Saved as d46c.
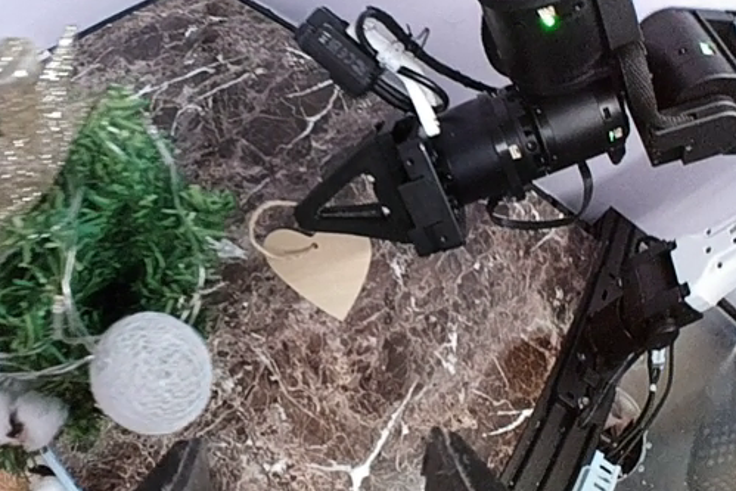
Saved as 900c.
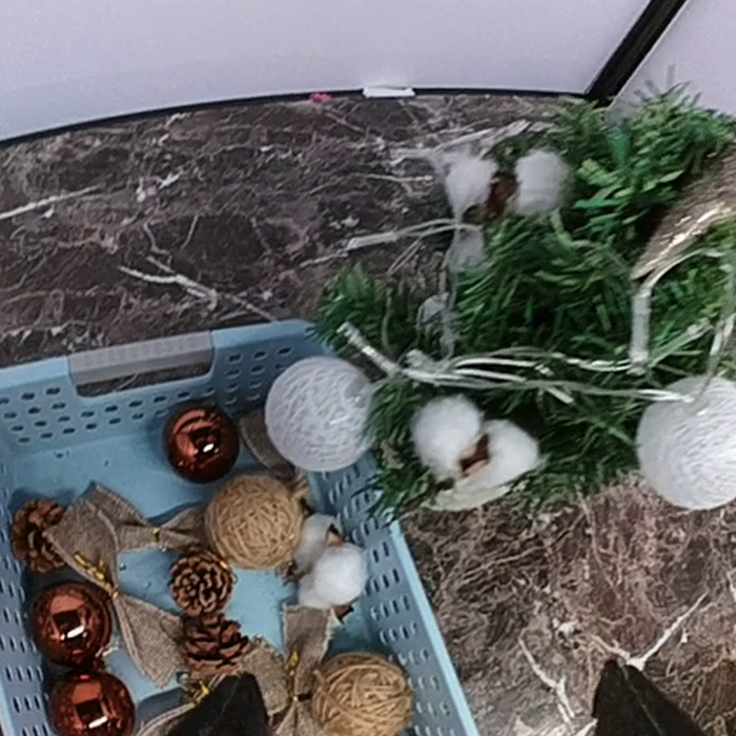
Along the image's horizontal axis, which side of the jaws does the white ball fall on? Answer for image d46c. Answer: Left.
